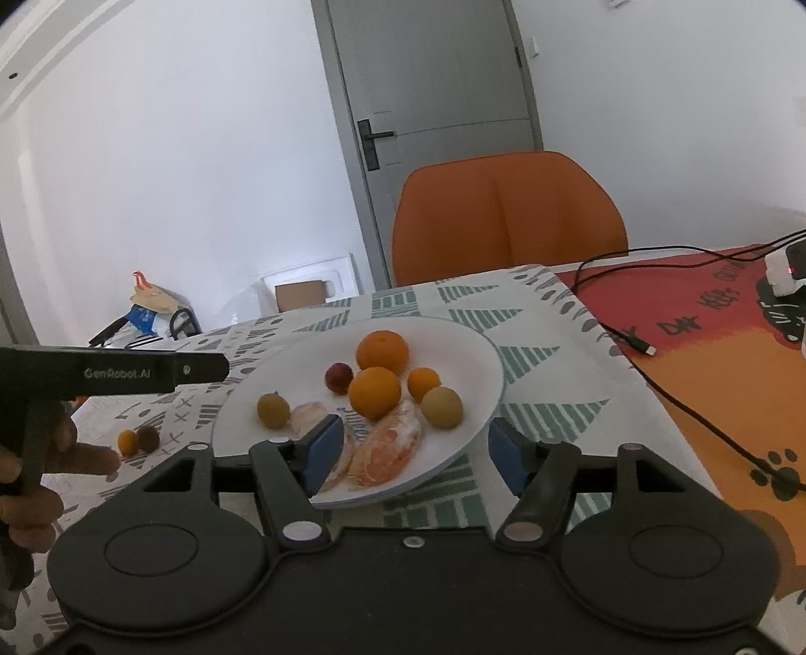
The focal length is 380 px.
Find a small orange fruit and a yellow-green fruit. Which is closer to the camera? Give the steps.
Small orange fruit: pixel (423, 378), depth ≈ 26.6 cm
Yellow-green fruit: pixel (441, 405), depth ≈ 23.5 cm
Depths: 23.5 < 26.6
Answer: yellow-green fruit
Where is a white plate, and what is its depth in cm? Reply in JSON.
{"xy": [466, 360], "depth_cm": 27.1}
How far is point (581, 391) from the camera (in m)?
0.246
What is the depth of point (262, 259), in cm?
170.3
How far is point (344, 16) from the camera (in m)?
1.220
